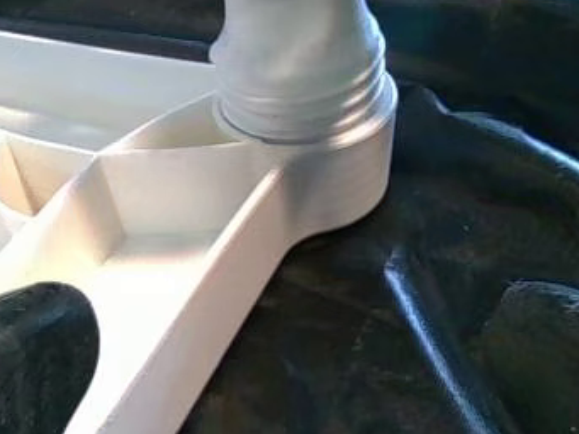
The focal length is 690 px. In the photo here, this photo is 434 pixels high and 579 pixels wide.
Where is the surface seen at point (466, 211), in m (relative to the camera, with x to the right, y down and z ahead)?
(0.048, -0.001, 0.195)

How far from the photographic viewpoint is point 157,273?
19.2cm

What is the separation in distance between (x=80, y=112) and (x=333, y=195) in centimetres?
10.4

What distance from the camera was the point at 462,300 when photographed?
17.4cm

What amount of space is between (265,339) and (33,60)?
0.447 feet

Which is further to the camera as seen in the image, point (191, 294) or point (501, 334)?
point (191, 294)

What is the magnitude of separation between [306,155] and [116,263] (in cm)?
6.4

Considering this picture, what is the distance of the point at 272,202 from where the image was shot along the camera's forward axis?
179 mm

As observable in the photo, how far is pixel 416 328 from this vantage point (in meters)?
0.17

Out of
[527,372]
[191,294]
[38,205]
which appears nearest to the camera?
[527,372]

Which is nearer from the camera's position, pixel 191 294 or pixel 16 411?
pixel 16 411

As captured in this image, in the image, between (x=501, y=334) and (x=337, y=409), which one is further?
(x=337, y=409)

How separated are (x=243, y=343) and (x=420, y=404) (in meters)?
0.04

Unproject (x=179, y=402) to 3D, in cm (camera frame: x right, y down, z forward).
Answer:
(-2.5, 4.2, 15.5)

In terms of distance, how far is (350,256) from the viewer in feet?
0.62

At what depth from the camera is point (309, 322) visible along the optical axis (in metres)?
0.17

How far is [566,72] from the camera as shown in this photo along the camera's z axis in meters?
0.23

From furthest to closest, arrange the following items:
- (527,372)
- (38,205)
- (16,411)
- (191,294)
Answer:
(38,205), (191,294), (527,372), (16,411)

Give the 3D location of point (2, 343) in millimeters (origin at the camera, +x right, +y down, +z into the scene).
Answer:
(-32, 14, 74)

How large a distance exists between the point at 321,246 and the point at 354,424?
0.06 m

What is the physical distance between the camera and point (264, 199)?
174mm

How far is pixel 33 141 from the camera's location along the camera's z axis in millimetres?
198

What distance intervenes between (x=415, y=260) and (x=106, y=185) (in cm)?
8.8
